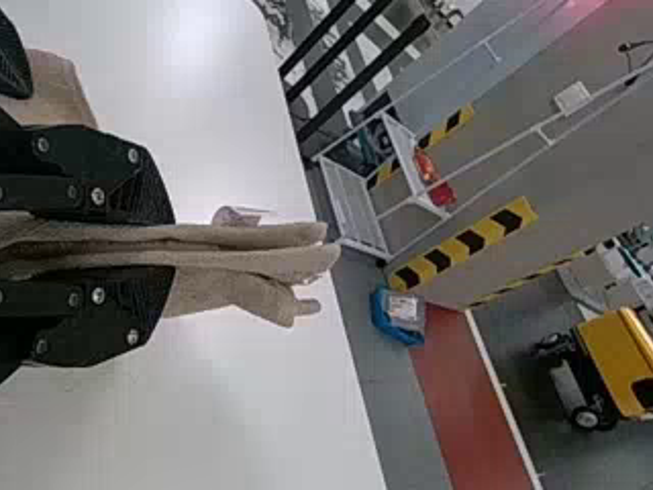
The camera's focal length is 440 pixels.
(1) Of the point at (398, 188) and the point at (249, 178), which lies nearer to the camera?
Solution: That's the point at (249, 178).
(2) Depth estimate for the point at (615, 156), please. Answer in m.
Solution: 1.76 m.
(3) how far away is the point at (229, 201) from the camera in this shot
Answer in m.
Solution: I'd say 0.49 m.
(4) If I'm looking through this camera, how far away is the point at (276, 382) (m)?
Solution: I'd estimate 0.41 m.
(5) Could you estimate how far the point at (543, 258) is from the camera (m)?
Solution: About 2.42 m.
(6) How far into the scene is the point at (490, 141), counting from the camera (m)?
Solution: Its depth is about 2.17 m.
